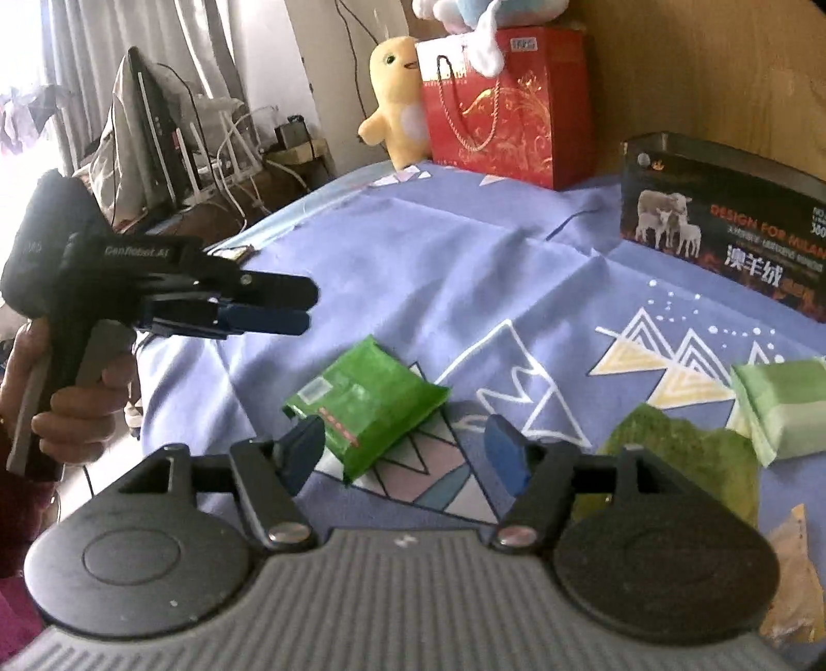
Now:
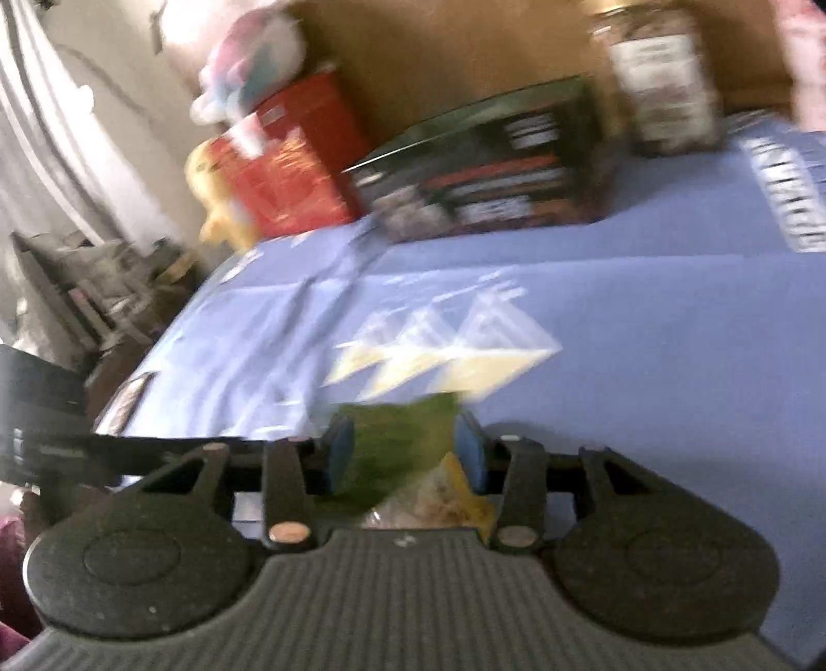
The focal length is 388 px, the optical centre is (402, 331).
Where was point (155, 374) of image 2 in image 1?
[256, 252]
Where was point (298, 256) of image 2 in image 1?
[489, 197]
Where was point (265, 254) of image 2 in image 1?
[434, 177]
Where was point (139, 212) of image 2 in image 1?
[279, 80]
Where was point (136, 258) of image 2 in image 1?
[251, 125]
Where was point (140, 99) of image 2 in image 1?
out of view
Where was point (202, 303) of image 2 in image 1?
[336, 198]
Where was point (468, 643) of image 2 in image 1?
on the gripper
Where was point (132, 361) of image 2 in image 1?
[214, 229]
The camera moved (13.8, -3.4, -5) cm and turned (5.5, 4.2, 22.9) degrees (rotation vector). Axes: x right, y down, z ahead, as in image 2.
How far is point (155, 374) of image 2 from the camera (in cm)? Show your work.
Same point in image 1: (256, 252)
Lens distortion: too large to triangulate
Depth by eye ≈ 46.6 cm
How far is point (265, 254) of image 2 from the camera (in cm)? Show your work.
Same point in image 1: (434, 177)
Lens distortion: too large to triangulate
Depth by eye ≈ 53.7 cm
